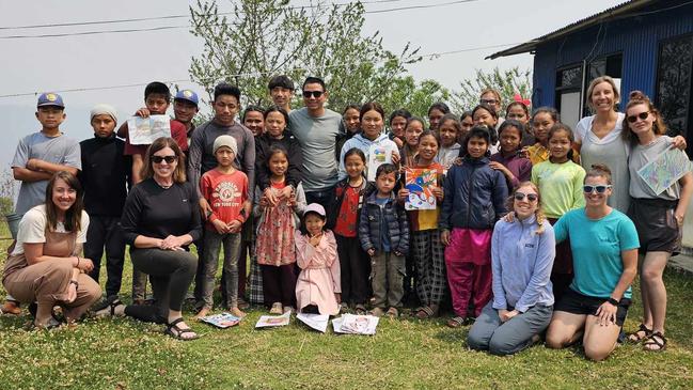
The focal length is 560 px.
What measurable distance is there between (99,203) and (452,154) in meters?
3.39

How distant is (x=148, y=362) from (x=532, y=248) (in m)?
3.09

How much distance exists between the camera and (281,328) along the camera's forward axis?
16.4ft

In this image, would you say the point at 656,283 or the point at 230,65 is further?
the point at 230,65

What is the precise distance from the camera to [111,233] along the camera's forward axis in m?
5.31

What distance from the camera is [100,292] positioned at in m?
4.99

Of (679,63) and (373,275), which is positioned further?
(679,63)

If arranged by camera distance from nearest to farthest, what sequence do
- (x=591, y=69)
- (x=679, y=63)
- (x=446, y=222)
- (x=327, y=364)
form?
(x=327, y=364)
(x=446, y=222)
(x=679, y=63)
(x=591, y=69)

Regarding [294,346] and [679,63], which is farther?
[679,63]

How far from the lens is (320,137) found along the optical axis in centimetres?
576

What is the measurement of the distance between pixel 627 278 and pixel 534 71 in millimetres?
10373

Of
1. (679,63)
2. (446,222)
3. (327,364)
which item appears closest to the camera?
(327,364)

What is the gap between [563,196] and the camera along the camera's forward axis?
4.92 m

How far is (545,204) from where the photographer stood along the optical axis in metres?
5.01

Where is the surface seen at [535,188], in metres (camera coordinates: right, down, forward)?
(1.57, -0.05, 4.67)

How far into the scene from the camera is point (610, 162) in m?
4.85

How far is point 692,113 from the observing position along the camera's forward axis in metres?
8.25

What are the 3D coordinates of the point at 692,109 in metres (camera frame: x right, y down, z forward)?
(5.08, -1.25, 8.26)

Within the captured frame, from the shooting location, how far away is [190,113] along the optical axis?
227 inches

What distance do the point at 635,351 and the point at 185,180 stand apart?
4019 mm

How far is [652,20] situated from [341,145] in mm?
6621

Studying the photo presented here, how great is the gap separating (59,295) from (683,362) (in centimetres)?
496

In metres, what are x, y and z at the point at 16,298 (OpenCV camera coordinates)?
(-2.78, 0.87, 4.75)
